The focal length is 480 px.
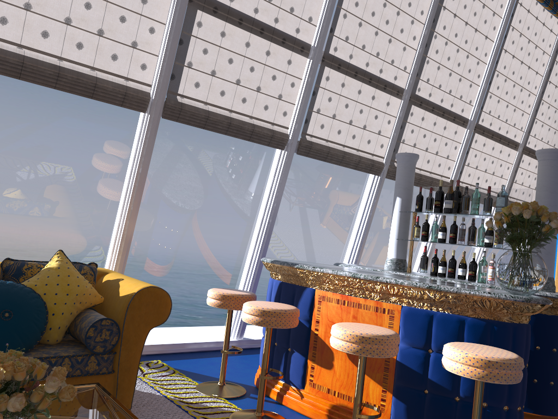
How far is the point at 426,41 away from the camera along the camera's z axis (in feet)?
19.1

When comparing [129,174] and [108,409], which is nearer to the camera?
[108,409]

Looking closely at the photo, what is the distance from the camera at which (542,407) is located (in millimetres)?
3626

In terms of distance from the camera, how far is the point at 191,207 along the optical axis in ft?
82.4

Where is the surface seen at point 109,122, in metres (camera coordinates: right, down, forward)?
(-8.87, -4.54, 23.86)

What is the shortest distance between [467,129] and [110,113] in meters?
20.9

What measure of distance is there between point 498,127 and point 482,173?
2.36 ft

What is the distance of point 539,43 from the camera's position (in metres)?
7.27

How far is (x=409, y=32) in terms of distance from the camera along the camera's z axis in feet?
18.4

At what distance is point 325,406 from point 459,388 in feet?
3.14

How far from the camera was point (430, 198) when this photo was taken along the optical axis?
4.43 metres

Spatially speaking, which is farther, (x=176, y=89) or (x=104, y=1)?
(x=176, y=89)

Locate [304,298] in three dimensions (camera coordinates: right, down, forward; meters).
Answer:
(0.11, 0.63, 3.63)

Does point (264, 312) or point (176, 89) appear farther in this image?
point (176, 89)

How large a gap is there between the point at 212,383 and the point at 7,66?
278 cm

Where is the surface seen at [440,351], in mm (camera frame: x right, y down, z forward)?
(920, 835, 2950)

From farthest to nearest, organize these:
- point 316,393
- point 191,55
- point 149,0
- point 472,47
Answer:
point 472,47, point 191,55, point 149,0, point 316,393

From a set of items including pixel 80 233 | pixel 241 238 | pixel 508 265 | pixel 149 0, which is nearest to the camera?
pixel 508 265

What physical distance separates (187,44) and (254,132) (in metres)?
1.02

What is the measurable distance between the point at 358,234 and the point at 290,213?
21.0m

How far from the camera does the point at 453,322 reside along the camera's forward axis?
9.61 feet

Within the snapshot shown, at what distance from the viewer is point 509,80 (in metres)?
7.08

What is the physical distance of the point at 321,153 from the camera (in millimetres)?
5283
